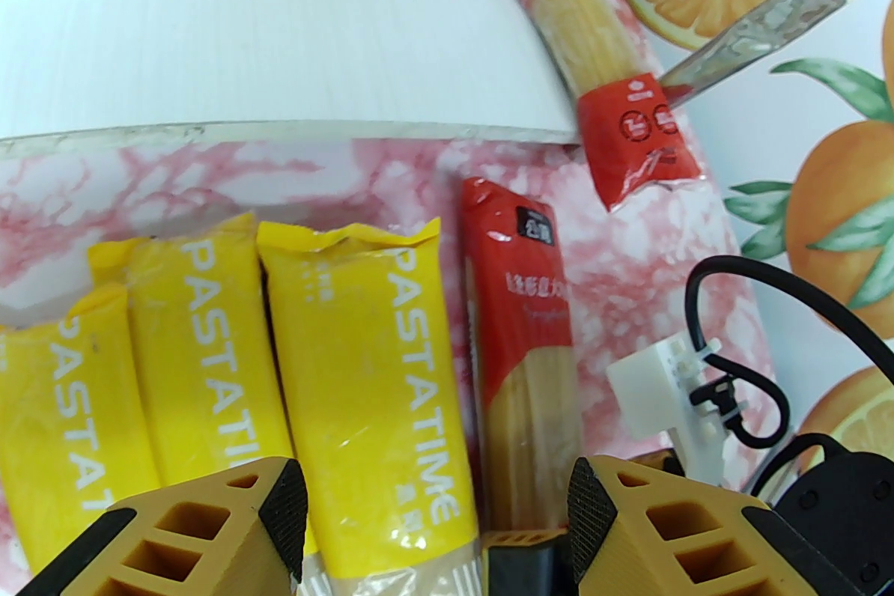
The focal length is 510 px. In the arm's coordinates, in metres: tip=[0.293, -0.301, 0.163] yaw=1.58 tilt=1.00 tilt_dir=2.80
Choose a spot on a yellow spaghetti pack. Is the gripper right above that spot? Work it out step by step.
Yellow spaghetti pack: pixel (357, 308)
Spot straight below the gripper: (287, 457)
Offset right in the image ≈ 0.031 m
Offset up in the image ≈ 0.065 m
Image right, in the arm's axes = (cos(yaw), sin(yaw)) = (cos(1.58), sin(1.58)) = (-0.009, 1.000)
Image up, in the arm's axes = (-sin(yaw), cos(yaw)) = (-1.000, -0.009)
Move = offset right × image right + offset up × image up = 0.031 × (-0.009, 1.000) + 0.065 × (-1.000, -0.009) = (-0.065, 0.030) m
New position = tip + move = (0.293, -0.301) + (-0.065, 0.030) = (0.228, -0.271) m
Length of the move = √((-0.065)² + 0.030²) = 0.072 m
Lined up (within 0.02 m)? 0.072 ≥ 0.02, so no
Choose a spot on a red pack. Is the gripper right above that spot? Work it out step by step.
Red pack: pixel (633, 144)
Spot straight below the gripper: (287, 457)
Offset right in the image ≈ 0.182 m
Offset up in the image ≈ 0.172 m
Image right, in the arm's axes = (cos(yaw), sin(yaw)) = (cos(1.58), sin(1.58)) = (-0.009, 1.000)
Image up, in the arm's axes = (-sin(yaw), cos(yaw)) = (-1.000, -0.009)
Move = offset right × image right + offset up × image up = 0.182 × (-0.009, 1.000) + 0.172 × (-1.000, -0.009) = (-0.174, 0.180) m
New position = tip + move = (0.293, -0.301) + (-0.174, 0.180) = (0.119, -0.121) m
Length of the move = √((-0.174)² + 0.180²) = 0.250 m
Lined up (within 0.02 m)? 0.250 ≥ 0.02, so no
